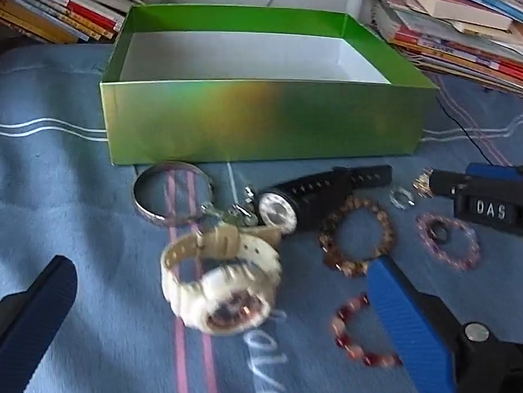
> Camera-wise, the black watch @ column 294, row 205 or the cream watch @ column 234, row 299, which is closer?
The cream watch.
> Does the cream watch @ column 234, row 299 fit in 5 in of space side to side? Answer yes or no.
yes
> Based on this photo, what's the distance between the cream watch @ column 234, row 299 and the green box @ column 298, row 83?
I'd say 6.0 in.
